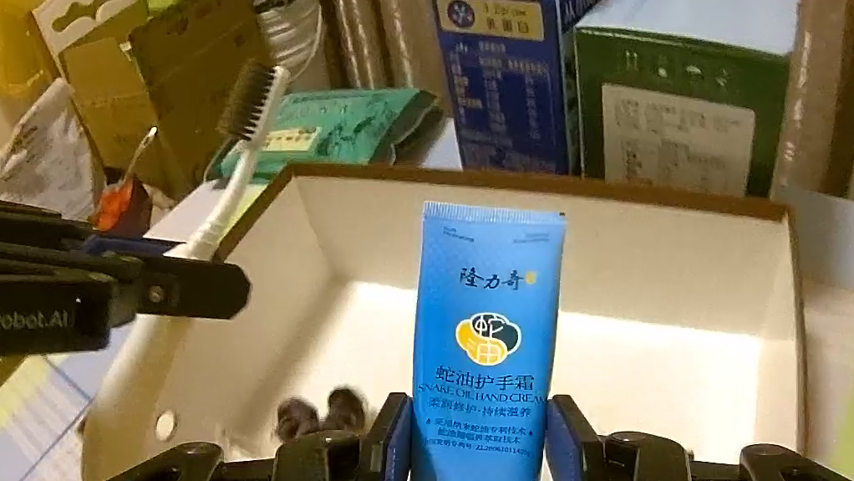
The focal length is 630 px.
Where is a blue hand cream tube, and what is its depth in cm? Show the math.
Position in the image: (485, 342)
Endpoints: (414, 389), (546, 399)
Size in the image = √((546 - 414)² + (399 - 389)²) = 132 px
Real size ≈ 2.9 cm
Distance from the camera = focal length × real size / size in the image = 630 × 2.9 / 132 = 13.8 cm
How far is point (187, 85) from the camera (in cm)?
116.9
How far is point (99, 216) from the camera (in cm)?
106.8
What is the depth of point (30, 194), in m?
1.025
